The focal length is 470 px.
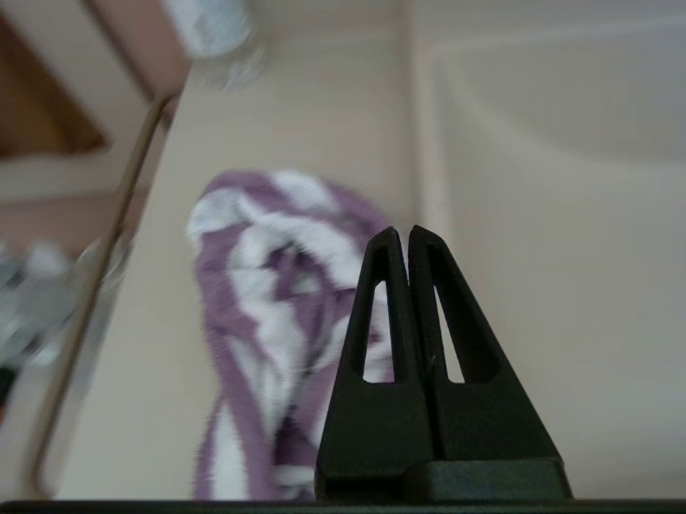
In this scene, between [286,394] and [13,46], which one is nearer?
[286,394]

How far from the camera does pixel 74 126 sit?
1.925ft

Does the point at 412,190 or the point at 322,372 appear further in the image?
the point at 412,190

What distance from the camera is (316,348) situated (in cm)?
24.7

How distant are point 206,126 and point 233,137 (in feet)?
0.109

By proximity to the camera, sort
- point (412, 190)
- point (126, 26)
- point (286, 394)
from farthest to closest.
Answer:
1. point (126, 26)
2. point (412, 190)
3. point (286, 394)

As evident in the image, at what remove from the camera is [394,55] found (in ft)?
1.417

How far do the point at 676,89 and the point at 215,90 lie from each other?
0.402 metres

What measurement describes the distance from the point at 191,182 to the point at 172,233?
0.053m

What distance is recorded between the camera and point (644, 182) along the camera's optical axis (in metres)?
0.382

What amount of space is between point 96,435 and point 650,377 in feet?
1.172

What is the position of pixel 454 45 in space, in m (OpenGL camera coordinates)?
(0.085, 0.162, -0.351)

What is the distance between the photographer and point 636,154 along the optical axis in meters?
0.389

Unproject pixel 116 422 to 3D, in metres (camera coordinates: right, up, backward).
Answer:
(-0.135, -0.099, -0.281)

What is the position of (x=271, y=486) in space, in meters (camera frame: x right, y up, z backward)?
(-0.032, -0.104, -0.209)

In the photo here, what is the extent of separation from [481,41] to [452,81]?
3.4 cm

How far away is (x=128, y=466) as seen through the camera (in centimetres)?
26.5

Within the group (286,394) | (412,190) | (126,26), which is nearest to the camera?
(286,394)

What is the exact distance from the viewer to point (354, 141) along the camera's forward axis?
1.264ft

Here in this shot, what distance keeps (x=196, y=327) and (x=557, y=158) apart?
0.324 m

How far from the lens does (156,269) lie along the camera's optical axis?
33.5cm

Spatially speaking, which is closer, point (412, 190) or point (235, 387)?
point (235, 387)

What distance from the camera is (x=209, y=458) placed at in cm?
22.2
